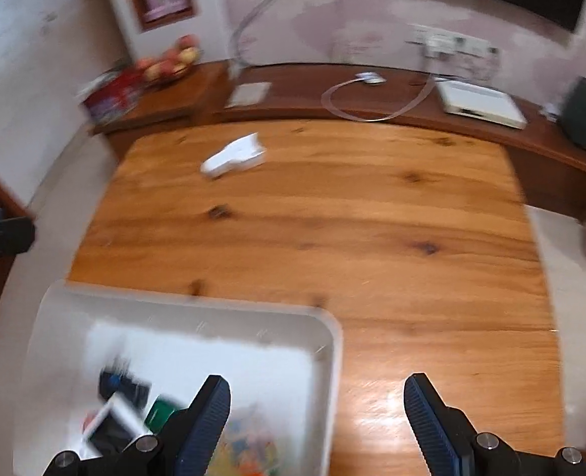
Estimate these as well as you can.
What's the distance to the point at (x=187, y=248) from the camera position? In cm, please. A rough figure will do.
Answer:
The point at (x=187, y=248) sits about 36 cm away.
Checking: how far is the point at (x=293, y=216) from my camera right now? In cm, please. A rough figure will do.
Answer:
Depth: 37 cm.
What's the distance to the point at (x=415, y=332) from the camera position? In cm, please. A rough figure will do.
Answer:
Roughly 28 cm from the viewpoint.
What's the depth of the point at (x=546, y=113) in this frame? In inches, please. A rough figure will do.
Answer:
Depth: 38 in.
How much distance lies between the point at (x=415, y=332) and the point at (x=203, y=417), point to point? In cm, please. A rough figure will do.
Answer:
About 25 cm apart.
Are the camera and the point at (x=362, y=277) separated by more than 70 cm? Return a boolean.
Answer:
False
